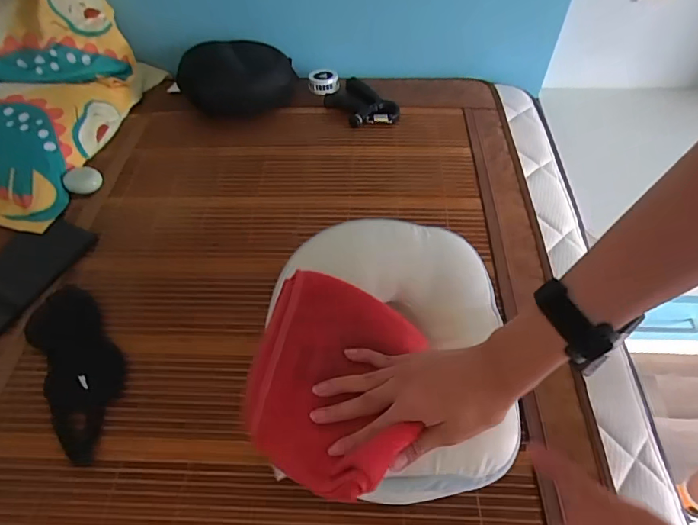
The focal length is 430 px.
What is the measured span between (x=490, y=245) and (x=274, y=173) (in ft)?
1.217

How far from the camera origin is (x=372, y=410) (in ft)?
1.228

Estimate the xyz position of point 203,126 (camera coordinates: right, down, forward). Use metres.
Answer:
(-0.272, -0.255, 0.814)

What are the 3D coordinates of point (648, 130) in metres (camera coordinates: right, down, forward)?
(0.683, -0.301, 0.991)

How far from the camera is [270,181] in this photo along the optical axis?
72.8 centimetres

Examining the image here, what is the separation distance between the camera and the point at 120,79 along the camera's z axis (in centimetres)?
87.0

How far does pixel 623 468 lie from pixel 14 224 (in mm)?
896

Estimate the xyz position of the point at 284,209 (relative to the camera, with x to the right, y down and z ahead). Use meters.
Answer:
(-0.102, -0.084, 0.689)

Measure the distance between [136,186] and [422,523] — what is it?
2.139 ft

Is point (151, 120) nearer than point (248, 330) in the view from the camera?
No

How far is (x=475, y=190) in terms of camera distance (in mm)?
689

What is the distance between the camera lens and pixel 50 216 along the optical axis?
0.694m

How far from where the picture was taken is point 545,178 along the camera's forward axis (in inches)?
28.74

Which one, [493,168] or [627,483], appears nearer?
[627,483]

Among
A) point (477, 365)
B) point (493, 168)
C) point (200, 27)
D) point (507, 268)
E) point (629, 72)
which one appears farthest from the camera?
point (629, 72)

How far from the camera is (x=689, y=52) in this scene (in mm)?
882

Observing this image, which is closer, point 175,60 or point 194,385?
point 194,385

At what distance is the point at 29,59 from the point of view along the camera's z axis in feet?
2.623

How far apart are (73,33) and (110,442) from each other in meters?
0.743

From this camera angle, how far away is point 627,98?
96.2 cm

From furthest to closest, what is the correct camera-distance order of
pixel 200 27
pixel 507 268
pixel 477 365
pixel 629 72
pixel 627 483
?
pixel 629 72 > pixel 200 27 > pixel 507 268 > pixel 627 483 > pixel 477 365

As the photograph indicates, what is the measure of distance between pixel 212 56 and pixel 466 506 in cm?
83.4

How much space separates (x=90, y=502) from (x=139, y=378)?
133 millimetres
